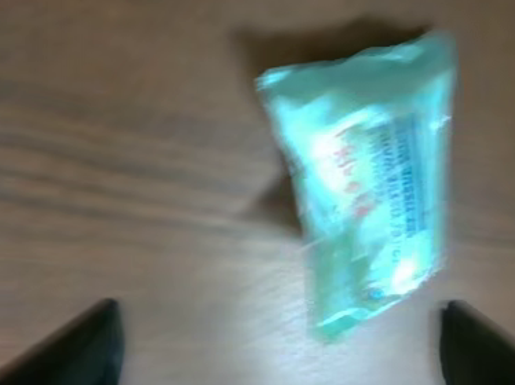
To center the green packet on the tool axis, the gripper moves 3.0 centimetres right and 1.9 centimetres up.
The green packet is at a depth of 16.9 centimetres.
